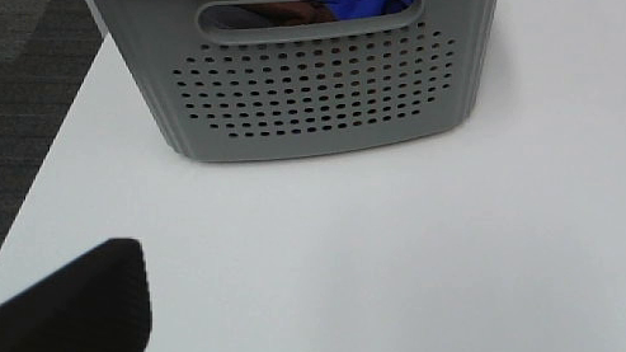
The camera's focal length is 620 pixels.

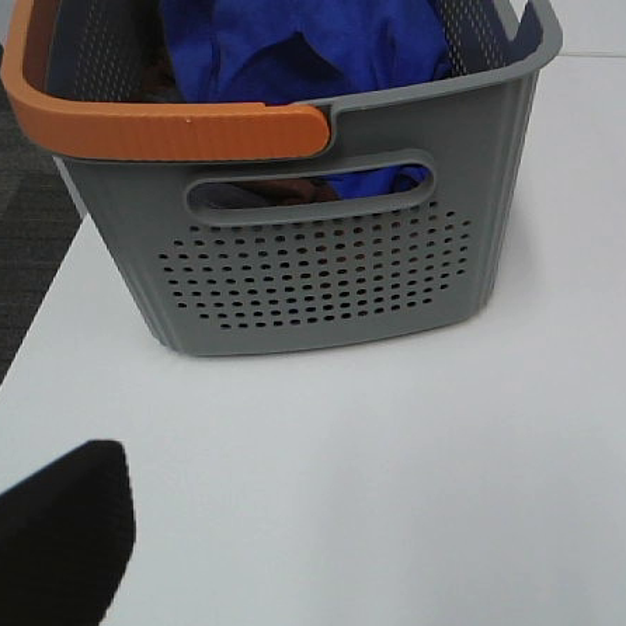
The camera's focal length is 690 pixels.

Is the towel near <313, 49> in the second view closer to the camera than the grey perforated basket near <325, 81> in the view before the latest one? No
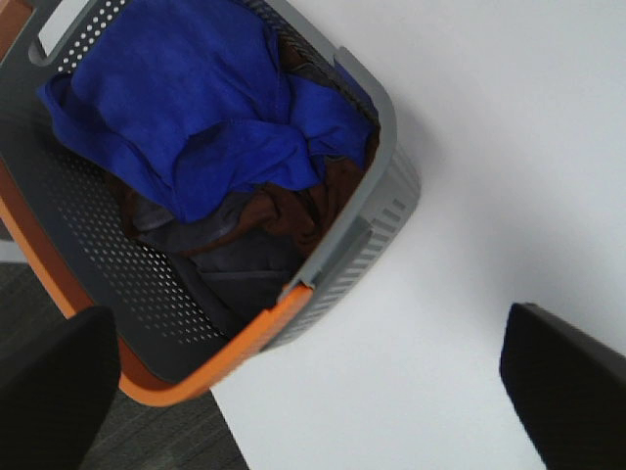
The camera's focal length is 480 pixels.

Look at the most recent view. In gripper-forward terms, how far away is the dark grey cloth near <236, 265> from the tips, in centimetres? 29.9
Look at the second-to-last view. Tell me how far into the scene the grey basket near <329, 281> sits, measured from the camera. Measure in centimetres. 39.1
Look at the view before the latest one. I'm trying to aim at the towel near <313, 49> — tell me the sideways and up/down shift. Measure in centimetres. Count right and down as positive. -5.8, -6.8
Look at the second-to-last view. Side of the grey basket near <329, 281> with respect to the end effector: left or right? left
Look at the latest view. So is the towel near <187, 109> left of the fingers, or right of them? left
